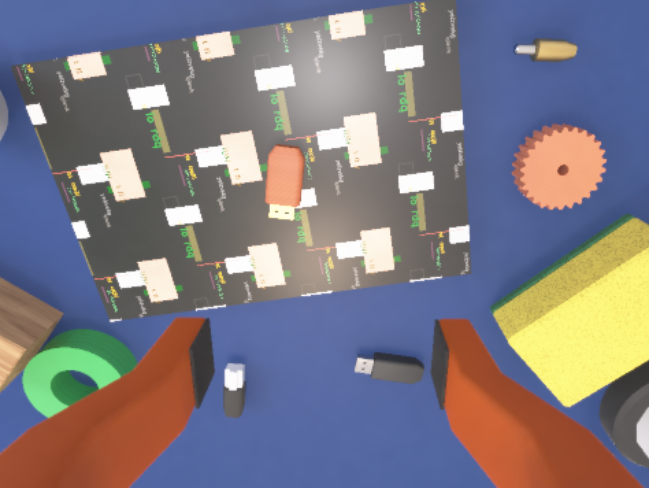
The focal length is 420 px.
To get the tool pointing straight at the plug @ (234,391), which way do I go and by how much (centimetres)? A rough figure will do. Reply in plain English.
Needs 7 cm left and 13 cm down to point at the plug @ (234,391).
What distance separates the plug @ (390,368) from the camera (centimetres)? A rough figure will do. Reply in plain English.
29 cm from the camera.
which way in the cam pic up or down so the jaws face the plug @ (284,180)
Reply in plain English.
That's a move up.
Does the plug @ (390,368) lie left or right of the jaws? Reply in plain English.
From what I can see, right.
